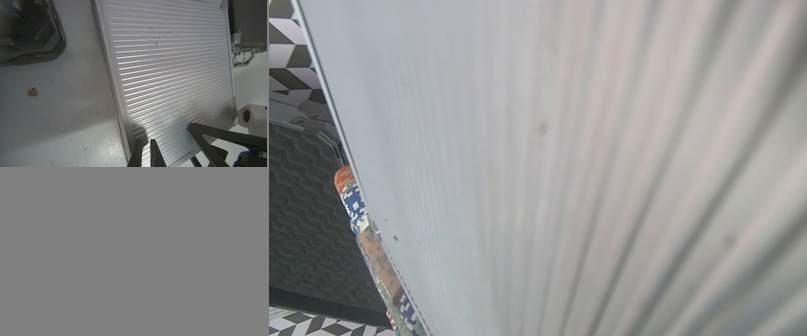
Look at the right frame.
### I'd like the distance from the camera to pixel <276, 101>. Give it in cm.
40.3 centimetres

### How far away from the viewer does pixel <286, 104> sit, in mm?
404 millimetres

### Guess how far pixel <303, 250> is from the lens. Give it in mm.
539 millimetres

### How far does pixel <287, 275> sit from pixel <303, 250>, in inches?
4.2 inches

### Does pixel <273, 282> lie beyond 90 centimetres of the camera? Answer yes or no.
no

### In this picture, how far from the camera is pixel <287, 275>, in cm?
60.7 centimetres

